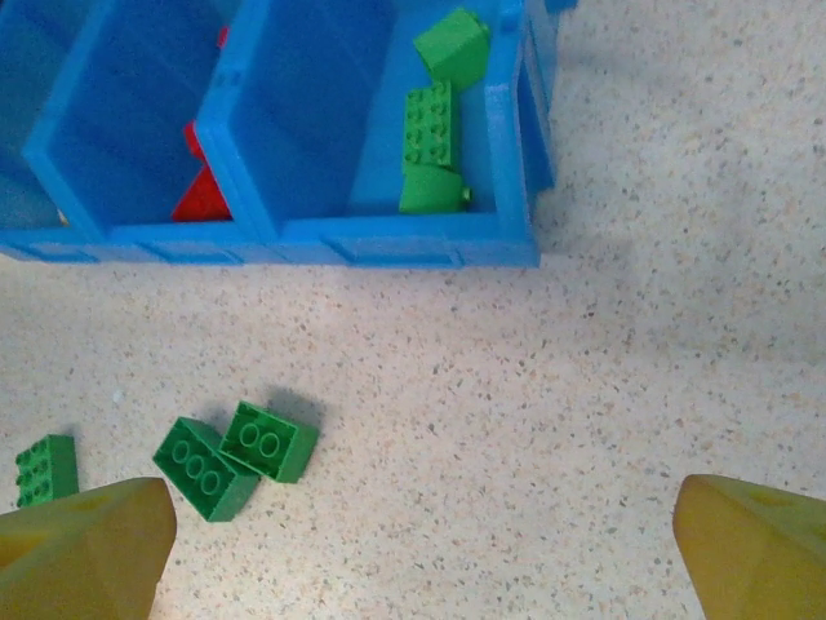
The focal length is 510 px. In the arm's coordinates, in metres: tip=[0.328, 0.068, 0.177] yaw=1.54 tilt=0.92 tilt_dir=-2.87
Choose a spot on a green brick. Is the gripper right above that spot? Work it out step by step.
Green brick: pixel (47, 465)
Going straight down, the gripper lands at: (552, 518)
Gap right in the picture: about -0.339 m
Gap up in the picture: about 0.040 m
Picture right, in the arm's axes = (cos(yaw), sin(yaw)) = (cos(1.54), sin(1.54)) = (0.031, 1.000)
Picture up, in the arm's axes = (-sin(yaw), cos(yaw)) = (-1.000, 0.031)
Move = gap right * picture right + gap up * picture up = -0.339 * (0.031, 1.000) + 0.040 * (-1.000, 0.031) = (-0.051, -0.338) m
Goal = tip + move = (0.328, 0.068) + (-0.051, -0.338) = (0.277, -0.270) m
Distance to move = sqrt((-0.051)^2 + (-0.338)^2) = 0.342 m
Lined up (within 0.02 m)? 0.342 >= 0.02, so no
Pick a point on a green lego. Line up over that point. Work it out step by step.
Green lego: pixel (265, 442)
Going straight down, the gripper lands at: (552, 518)
Gap right in the picture: about -0.152 m
Gap up in the picture: about 0.043 m
Picture right, in the arm's axes = (cos(yaw), sin(yaw)) = (cos(1.54), sin(1.54)) = (0.031, 1.000)
Picture up, in the arm's axes = (-sin(yaw), cos(yaw)) = (-1.000, 0.031)
Move = gap right * picture right + gap up * picture up = -0.152 * (0.031, 1.000) + 0.043 * (-1.000, 0.031) = (-0.048, -0.151) m
Goal = tip + move = (0.328, 0.068) + (-0.048, -0.151) = (0.280, -0.083) m
Distance to move = sqrt((-0.048)^2 + (-0.151)^2) = 0.158 m
Already lined up (within 0.02 m)? 0.158 >= 0.02, so no
